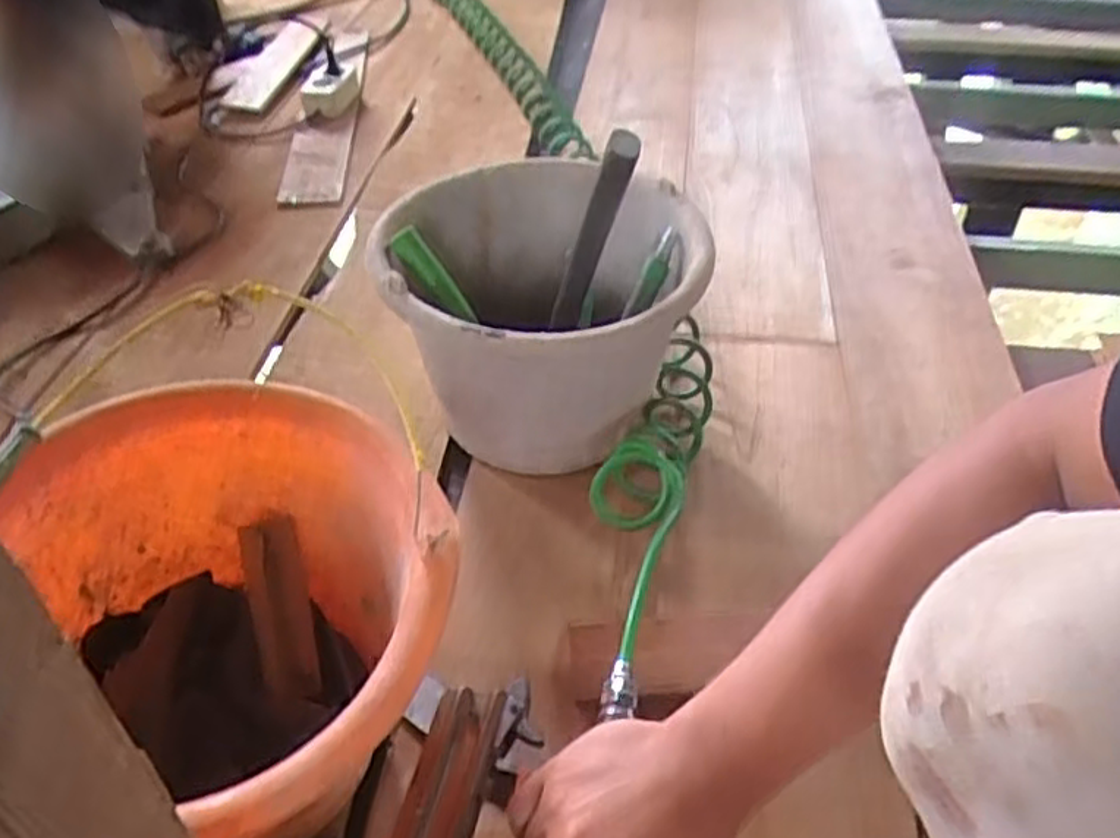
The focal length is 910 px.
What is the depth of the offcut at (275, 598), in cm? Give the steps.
Opposite edges: (264, 518), (300, 699)
True span ≈ 12.6 cm
Span in the image = sqrt((300 - 264)^2 + (699 - 518)^2) = 185 px
Distance = focal length * true span / span in the image = 910 * 12.6 / 185 = 62.0 cm
